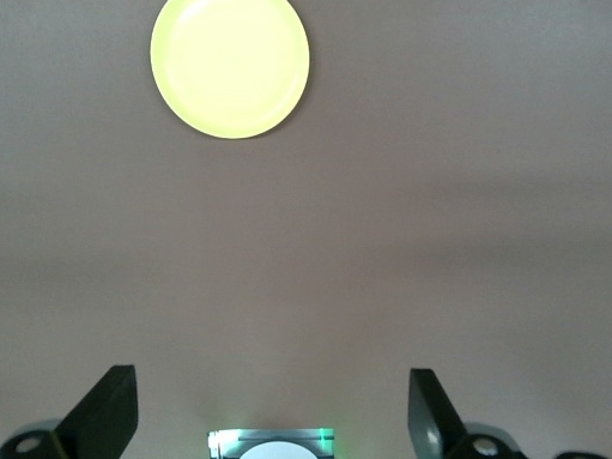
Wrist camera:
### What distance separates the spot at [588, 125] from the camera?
about 580 millimeters

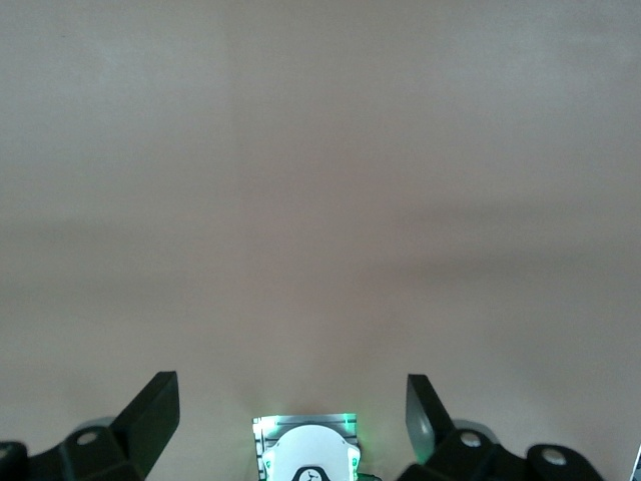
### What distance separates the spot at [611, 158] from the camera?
about 594 millimeters

